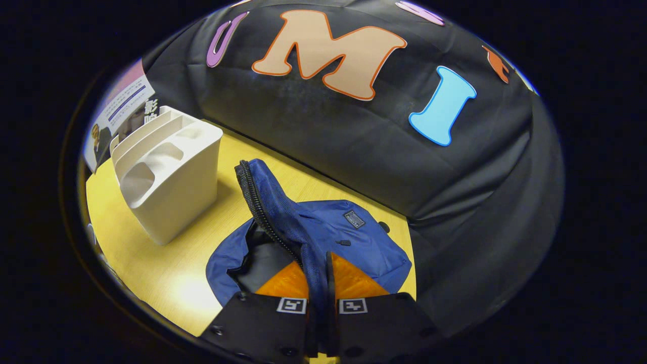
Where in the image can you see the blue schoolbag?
(323, 232)

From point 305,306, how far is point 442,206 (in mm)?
673

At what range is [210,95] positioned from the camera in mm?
412

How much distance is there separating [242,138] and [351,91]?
49.7 cm

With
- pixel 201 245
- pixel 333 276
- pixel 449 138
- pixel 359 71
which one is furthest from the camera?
pixel 449 138

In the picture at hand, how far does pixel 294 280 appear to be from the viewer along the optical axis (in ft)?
0.30

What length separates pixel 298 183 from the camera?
54.5 cm

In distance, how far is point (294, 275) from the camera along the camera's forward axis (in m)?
0.10

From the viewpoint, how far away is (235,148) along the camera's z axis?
21.69 inches

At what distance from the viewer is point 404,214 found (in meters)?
0.61

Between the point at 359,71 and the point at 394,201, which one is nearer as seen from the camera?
the point at 359,71

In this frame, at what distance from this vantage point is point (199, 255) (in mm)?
230

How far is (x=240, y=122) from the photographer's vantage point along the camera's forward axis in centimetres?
53.0

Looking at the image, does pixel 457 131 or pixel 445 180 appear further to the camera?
pixel 445 180

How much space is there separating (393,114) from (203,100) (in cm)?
69.6

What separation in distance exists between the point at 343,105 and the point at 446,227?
0.71 m

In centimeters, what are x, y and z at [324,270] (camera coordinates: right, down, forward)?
(0.0, 6.9, 10.5)

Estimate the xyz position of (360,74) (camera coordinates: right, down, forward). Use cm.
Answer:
(9.8, -34.9, 33.3)
